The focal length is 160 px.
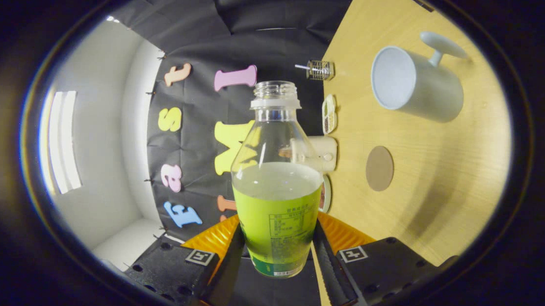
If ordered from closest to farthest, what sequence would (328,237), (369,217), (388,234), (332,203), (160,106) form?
(328,237) → (388,234) → (369,217) → (332,203) → (160,106)

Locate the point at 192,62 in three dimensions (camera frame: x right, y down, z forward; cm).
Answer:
(-57.0, -72.2, 82.6)

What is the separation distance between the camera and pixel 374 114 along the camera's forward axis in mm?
314

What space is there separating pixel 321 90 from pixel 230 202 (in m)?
0.94

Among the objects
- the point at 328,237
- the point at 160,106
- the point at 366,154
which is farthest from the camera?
the point at 160,106

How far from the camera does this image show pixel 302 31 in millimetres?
664

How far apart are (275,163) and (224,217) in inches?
42.19

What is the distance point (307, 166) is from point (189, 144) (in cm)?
102.8

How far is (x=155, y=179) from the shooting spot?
3.478 feet

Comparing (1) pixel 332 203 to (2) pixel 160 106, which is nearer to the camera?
(1) pixel 332 203

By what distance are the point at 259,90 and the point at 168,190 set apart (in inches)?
52.56

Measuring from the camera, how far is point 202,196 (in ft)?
3.26

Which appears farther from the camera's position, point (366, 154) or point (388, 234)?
point (366, 154)

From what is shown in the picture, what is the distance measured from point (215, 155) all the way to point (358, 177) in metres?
0.79

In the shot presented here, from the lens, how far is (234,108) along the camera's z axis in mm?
841

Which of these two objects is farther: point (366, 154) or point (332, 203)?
point (332, 203)

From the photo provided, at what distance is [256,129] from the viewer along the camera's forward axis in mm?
101

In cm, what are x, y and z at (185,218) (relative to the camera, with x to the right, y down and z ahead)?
(-71.5, 62.9, 104.9)

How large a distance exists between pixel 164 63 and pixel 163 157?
921 millimetres

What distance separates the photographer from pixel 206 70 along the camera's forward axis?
822mm

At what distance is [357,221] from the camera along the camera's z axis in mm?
356

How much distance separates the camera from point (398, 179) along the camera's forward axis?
224mm

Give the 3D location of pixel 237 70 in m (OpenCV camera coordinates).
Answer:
(-0.210, -0.552, 0.792)
